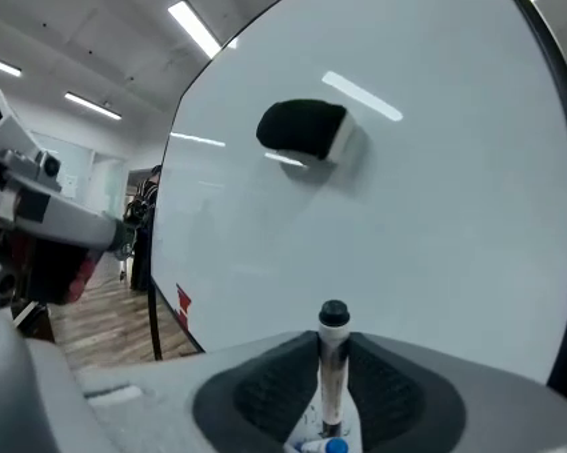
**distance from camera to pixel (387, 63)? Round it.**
16 cm.

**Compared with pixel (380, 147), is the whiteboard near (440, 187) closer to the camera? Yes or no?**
Yes.

